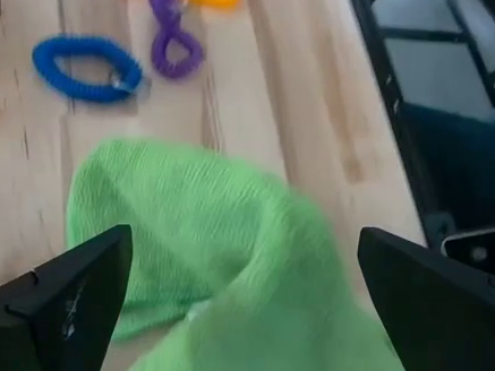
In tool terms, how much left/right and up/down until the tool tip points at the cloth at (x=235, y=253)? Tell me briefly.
Go 0.2 cm to the left and 1.1 cm down.
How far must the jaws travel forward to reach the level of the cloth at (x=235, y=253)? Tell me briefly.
The cloth at (x=235, y=253): 1.6 cm.
